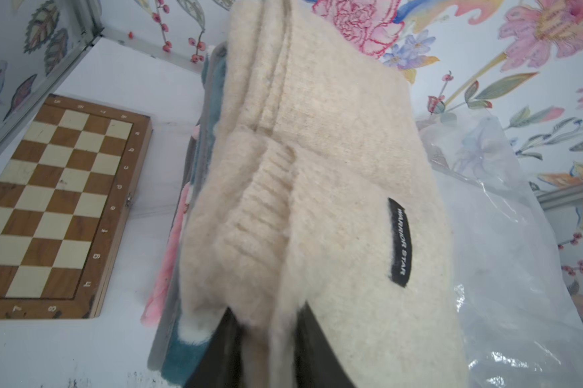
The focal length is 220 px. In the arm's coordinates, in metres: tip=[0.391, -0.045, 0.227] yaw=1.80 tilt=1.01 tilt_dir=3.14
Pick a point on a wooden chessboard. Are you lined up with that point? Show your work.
Wooden chessboard: at (40, 203)
Spot straight below the gripper: (214, 313)
Gap right in the picture ≈ -0.194 m
Gap up in the picture ≈ 0.099 m
Picture right, in the arm's axes = (cos(yaw), sin(yaw)) = (cos(1.80), sin(1.80)) = (-0.227, 0.974)
Picture up, in the arm's axes = (-sin(yaw), cos(yaw)) = (-0.974, -0.227)
Move = gap right * picture right + gap up * picture up = -0.194 * (-0.227, 0.974) + 0.099 * (-0.974, -0.227) = (-0.052, -0.211) m
Target = tip + move = (0.391, -0.045) + (-0.052, -0.211) = (0.339, -0.256) m
Length of the move = sqrt((-0.052)^2 + (-0.211)^2) = 0.217 m
Lined up (within 0.02 m)? 0.217 >= 0.02, so no
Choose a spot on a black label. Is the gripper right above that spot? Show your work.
Black label: at (399, 242)
Spot straight below the gripper: (214, 313)
Gap right in the picture ≈ 0.092 m
Gap up in the picture ≈ 0.036 m
Picture right, in the arm's axes = (cos(yaw), sin(yaw)) = (cos(1.80), sin(1.80)) = (-0.227, 0.974)
Picture up, in the arm's axes = (-sin(yaw), cos(yaw)) = (-0.974, -0.227)
Move = gap right * picture right + gap up * picture up = 0.092 * (-0.227, 0.974) + 0.036 * (-0.974, -0.227) = (-0.056, 0.081) m
Target = tip + move = (0.391, -0.045) + (-0.056, 0.081) = (0.335, 0.036) m
Length of the move = sqrt((-0.056)^2 + 0.081^2) = 0.098 m
Lined up (within 0.02 m)? 0.098 >= 0.02, so no
